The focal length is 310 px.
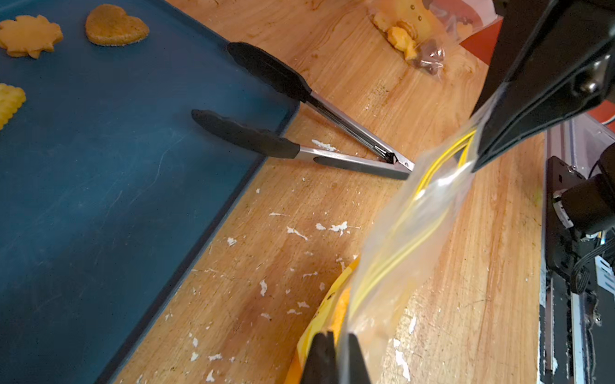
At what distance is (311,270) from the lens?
0.903ft

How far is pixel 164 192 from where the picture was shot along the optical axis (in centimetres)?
26.6

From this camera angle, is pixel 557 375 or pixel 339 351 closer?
pixel 339 351

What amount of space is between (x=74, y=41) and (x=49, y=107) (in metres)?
0.076

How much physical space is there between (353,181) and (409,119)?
140 mm

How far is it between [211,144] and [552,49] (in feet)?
0.863

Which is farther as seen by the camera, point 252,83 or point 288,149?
point 252,83

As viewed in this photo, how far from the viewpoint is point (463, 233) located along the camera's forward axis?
0.341 meters

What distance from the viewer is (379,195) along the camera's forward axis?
0.332 metres

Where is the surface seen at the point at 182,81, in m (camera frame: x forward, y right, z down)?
(0.320, -0.123, -0.105)

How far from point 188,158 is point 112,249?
87 mm

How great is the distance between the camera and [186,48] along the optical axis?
0.341 meters

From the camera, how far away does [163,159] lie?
0.914ft

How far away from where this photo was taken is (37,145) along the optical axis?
0.257 m

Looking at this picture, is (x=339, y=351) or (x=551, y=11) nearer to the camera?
(x=339, y=351)

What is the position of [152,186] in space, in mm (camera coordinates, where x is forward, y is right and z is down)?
(266, -123, -6)

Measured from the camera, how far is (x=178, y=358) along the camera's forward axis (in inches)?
8.85
